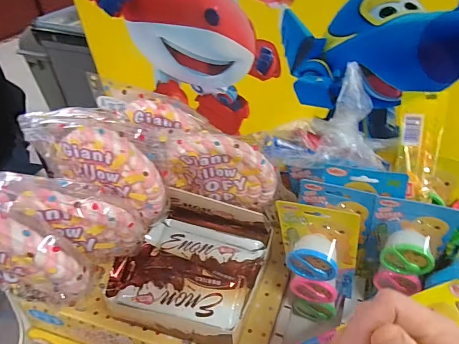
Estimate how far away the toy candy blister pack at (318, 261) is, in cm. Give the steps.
Edges: (316, 206), (316, 321)
Actual span ≈ 12.0 cm
Span in the image = 321 - 206 = 115 px
Focal length ≈ 360 px
Depth = focal length · actual span / span in the image = 360 · 12.0 / 115 = 37.6 cm
